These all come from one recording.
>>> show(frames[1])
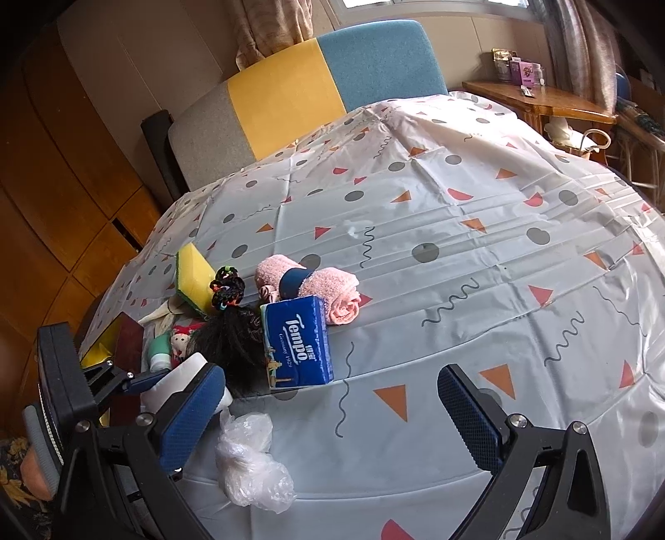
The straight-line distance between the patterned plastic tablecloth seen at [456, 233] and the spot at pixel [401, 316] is 123 mm.
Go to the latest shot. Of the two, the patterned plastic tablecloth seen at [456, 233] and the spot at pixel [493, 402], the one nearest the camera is the spot at pixel [493, 402].
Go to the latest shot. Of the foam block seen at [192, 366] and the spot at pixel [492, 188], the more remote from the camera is the spot at pixel [492, 188].
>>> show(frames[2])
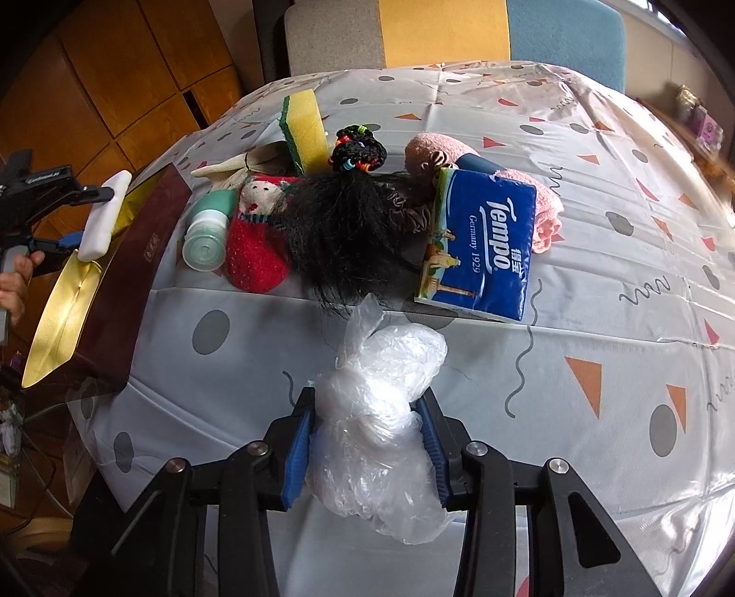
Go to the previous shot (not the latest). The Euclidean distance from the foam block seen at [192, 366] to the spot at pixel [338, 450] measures 146 mm.
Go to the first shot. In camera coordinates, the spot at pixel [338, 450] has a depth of 168 mm.
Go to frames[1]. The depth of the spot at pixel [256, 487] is 132 mm.
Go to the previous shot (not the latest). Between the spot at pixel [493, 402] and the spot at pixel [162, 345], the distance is 335 mm.
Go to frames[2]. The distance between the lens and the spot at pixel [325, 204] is 159 mm.
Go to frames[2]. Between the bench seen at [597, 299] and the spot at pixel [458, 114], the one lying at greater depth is the spot at pixel [458, 114].
